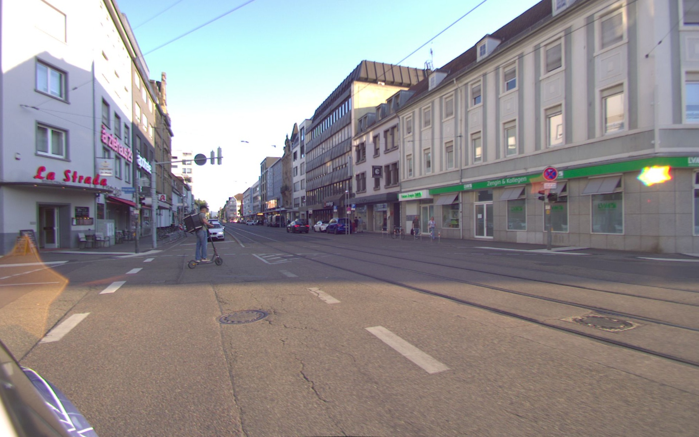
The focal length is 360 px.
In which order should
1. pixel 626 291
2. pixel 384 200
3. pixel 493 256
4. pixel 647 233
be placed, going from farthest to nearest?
pixel 384 200 → pixel 647 233 → pixel 493 256 → pixel 626 291

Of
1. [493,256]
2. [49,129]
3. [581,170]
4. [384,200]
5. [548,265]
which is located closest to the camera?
[548,265]

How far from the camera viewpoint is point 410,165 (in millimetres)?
32073

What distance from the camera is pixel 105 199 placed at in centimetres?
2432

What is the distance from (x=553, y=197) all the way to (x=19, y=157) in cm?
2652

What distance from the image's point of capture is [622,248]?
15447 mm

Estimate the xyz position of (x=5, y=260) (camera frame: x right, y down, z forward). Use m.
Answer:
(-13.31, 1.64, 14.26)

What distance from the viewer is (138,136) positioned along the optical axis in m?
35.4

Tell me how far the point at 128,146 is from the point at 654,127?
3543cm

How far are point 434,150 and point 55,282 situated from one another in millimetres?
25133

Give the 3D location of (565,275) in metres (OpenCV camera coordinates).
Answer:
(5.02, 1.29, 8.22)

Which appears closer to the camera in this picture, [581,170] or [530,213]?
[581,170]

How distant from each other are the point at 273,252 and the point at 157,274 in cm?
677

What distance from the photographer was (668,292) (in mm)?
6303

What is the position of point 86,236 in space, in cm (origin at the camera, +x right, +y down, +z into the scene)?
(-1490, 110, 2099)

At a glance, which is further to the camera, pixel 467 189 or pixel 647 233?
pixel 467 189

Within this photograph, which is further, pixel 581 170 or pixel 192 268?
pixel 581 170

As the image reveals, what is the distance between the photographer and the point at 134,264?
40.2 ft

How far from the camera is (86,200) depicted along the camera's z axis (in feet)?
69.0

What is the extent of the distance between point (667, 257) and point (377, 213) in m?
27.6

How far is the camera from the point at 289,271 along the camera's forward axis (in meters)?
9.35

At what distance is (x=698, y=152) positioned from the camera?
46.5ft

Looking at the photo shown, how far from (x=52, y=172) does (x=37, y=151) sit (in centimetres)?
117
